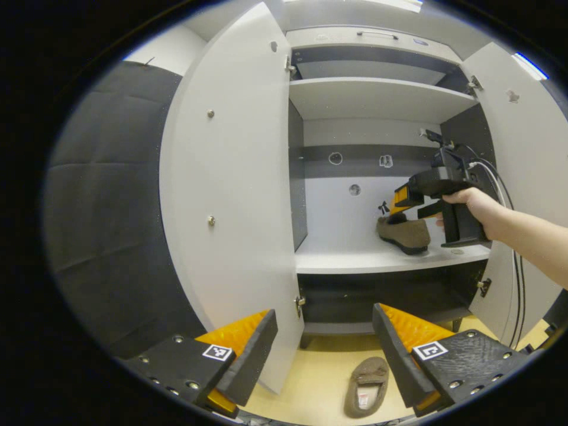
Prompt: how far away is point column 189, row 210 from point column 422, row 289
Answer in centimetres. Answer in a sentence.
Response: Between point column 422, row 289 and point column 189, row 210, the distance is 61.6 cm.

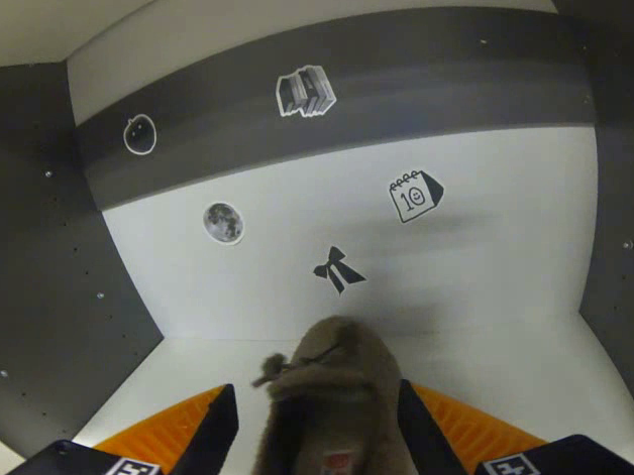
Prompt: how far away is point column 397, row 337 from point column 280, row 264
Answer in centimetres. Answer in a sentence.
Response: Between point column 280, row 264 and point column 397, row 337, the distance is 13.6 cm.

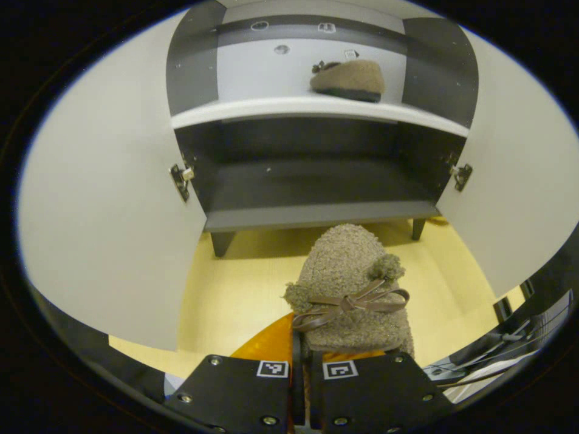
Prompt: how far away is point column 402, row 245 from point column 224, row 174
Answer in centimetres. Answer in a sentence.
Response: Between point column 224, row 174 and point column 402, row 245, the distance is 43.3 cm.

